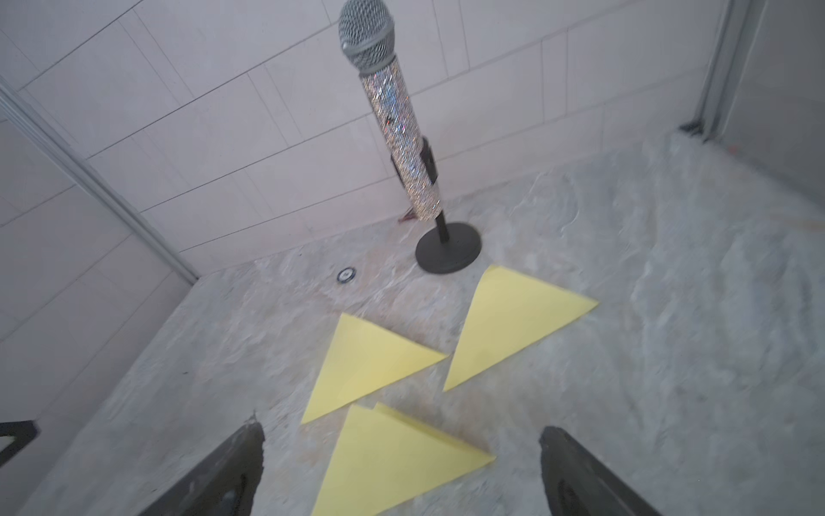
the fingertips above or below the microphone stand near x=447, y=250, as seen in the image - Below.
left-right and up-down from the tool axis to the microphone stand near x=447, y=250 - 3.0 inches to the right and 3.7 inches down.
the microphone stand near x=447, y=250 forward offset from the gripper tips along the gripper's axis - 15.1 inches.
